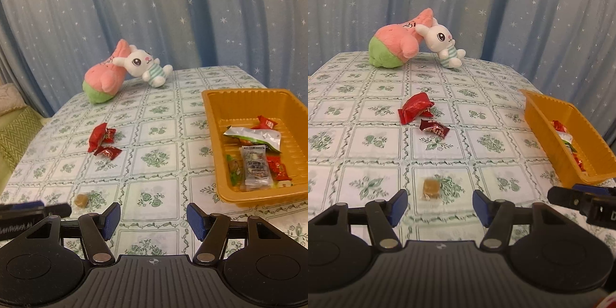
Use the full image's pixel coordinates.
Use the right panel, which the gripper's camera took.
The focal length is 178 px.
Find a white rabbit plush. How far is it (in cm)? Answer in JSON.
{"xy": [446, 45], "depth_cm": 48.2}
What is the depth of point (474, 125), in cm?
34.2
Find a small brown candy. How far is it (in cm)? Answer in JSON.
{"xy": [431, 188], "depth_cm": 22.1}
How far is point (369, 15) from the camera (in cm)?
63.1
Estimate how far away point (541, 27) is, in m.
0.625
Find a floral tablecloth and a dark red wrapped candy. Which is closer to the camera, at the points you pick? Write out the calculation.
Floral tablecloth: pixel (327, 142), depth ≈ 24.9 cm
Dark red wrapped candy: pixel (434, 128), depth ≈ 29.5 cm
Comparison: 24.9 < 29.5
Closer to the camera: floral tablecloth
